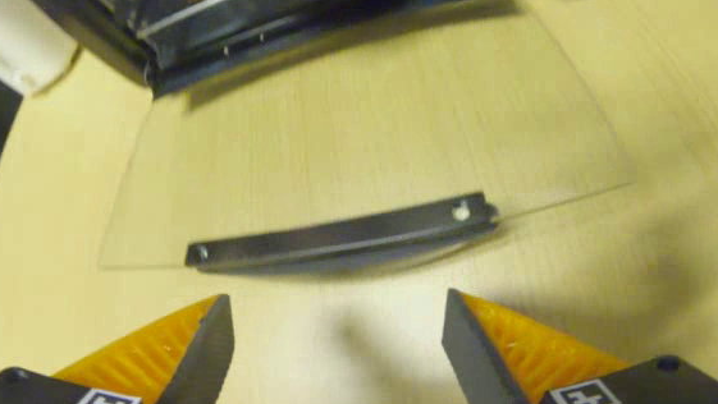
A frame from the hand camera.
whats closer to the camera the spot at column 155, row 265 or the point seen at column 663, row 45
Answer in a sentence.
The nearer one is the point seen at column 663, row 45.
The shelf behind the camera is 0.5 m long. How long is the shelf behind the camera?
The shelf behind the camera is 0.5 m long.
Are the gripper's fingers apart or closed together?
Apart
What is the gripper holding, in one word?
Nothing
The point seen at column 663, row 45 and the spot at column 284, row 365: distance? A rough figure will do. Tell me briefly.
About 30 centimeters apart.
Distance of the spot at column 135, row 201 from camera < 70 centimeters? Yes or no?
Yes
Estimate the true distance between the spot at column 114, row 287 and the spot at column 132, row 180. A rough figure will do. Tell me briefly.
9 centimeters
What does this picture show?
A gripper with two orange-padded fingers is in front of a clear panel with a dark handle, attached to a dark appliance on a light wood-look surface.
